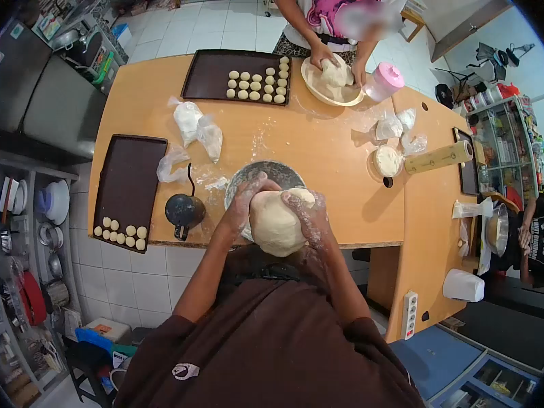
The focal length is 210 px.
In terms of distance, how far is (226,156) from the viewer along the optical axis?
0.627 metres

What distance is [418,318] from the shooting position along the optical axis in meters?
0.693

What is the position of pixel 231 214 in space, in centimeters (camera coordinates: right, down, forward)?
(-6.7, 1.7, 34.8)

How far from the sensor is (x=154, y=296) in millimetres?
1223

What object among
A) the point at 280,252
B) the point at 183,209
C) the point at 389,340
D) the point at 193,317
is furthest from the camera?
the point at 389,340

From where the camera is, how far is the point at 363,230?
0.659 metres

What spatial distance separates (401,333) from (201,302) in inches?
34.02

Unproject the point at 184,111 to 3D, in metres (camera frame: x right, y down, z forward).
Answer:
(-0.270, -0.291, 0.569)

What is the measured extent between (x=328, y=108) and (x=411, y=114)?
0.384 meters

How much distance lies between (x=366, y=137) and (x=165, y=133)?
701 millimetres

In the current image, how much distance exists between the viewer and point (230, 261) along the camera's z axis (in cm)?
45.8

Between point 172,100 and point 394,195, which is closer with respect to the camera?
point 172,100

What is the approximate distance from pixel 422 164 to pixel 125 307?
2.028 meters

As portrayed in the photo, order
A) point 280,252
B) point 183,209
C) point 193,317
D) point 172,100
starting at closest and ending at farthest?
1. point 193,317
2. point 280,252
3. point 183,209
4. point 172,100

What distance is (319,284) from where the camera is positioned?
0.402 metres

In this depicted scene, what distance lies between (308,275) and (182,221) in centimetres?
33.2

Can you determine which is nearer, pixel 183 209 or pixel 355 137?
pixel 183 209

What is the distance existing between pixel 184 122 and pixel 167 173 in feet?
0.562

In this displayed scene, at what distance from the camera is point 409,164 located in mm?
684

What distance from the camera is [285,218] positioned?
368 mm

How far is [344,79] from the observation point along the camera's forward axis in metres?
0.555

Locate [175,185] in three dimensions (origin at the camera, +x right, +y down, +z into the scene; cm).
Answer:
(-29.0, -5.7, 58.6)
